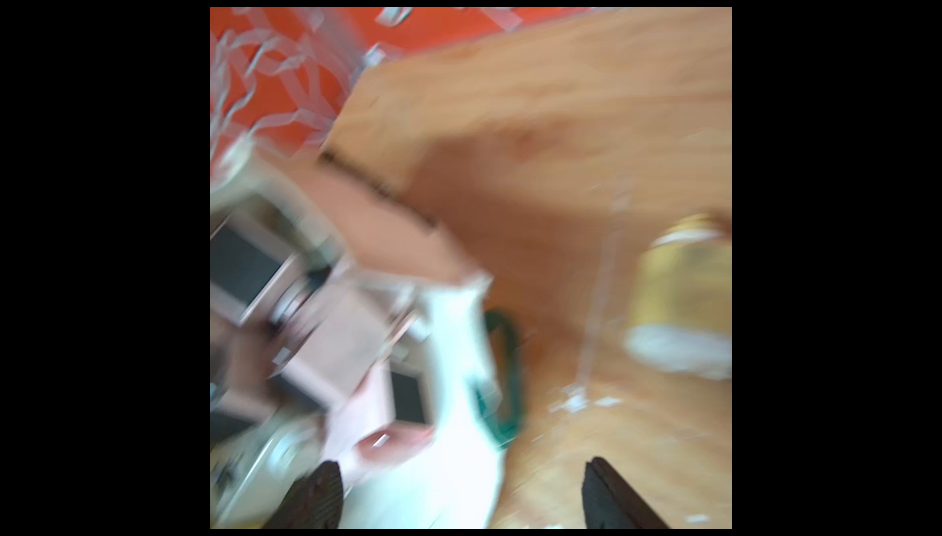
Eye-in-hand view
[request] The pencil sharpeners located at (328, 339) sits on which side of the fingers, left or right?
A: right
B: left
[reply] B
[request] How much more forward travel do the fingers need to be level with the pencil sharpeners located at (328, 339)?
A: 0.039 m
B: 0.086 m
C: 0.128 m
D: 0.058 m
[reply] C
